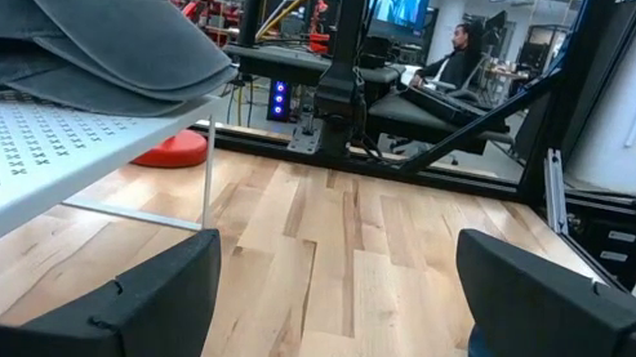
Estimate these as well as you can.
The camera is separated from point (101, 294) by 7 centimeters.
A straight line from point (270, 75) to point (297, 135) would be 31 centimeters long.
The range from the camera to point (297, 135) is 83 centimeters.
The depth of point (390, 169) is 75 centimeters.
